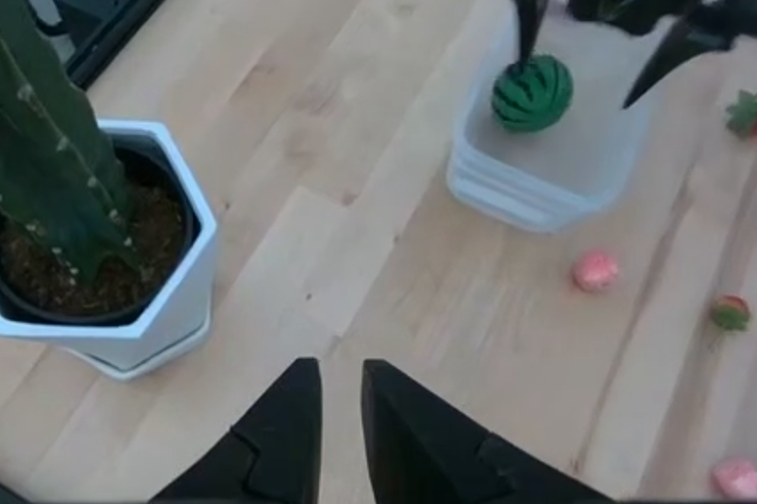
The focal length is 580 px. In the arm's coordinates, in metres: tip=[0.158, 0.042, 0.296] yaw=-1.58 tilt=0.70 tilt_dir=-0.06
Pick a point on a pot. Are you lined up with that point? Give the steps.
Pot: pixel (93, 293)
Going straight down, the gripper lands at: (290, 468)
Offset right in the picture ≈ -0.111 m
Offset up in the picture ≈ 0.084 m
Picture right, in the arm's axes = (cos(yaw), sin(yaw)) = (cos(-1.58), sin(-1.58)) = (-0.009, -1.000)
Picture up, in the arm's axes = (-sin(yaw), cos(yaw)) = (1.000, -0.009)
Move = offset right × picture right + offset up × picture up = -0.111 × (-0.009, -1.000) + 0.084 × (1.000, -0.009) = (0.085, 0.110) m
Goal = tip + move = (0.158, 0.042) + (0.085, 0.110) = (0.243, 0.152) m
Length of the move = √(0.085² + 0.110²) = 0.139 m
Lined up (within 0.02 m)? 0.139 ≥ 0.02, so no
